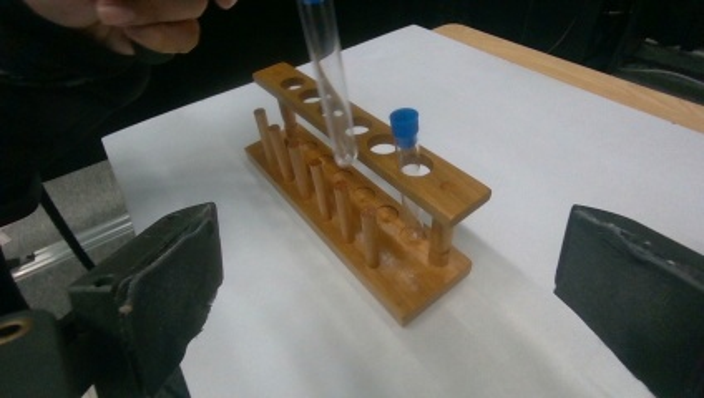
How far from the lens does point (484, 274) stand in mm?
265

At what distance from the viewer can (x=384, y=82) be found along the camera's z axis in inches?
18.97

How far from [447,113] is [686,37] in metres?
1.973

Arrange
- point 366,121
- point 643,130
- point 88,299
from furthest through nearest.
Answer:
point 643,130 > point 366,121 > point 88,299

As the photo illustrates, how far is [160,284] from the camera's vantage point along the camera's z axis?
0.210 ft

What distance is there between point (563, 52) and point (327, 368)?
5.225 ft

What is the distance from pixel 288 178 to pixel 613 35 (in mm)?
1621

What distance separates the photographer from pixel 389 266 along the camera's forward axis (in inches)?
10.18

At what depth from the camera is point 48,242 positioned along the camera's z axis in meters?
1.192

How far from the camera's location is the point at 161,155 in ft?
1.319

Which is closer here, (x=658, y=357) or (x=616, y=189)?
(x=658, y=357)

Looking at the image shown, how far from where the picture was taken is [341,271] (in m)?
0.276

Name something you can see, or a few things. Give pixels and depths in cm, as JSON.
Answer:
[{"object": "wooden rack", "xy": [371, 194], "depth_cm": 31.1}]

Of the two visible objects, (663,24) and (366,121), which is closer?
(366,121)

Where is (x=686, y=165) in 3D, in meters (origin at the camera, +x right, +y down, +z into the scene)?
(0.307, -0.031, 0.329)

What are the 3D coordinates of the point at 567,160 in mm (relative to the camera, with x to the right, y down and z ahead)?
(208, -37, 346)

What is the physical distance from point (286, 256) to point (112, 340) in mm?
235

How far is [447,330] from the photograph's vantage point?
0.237 meters
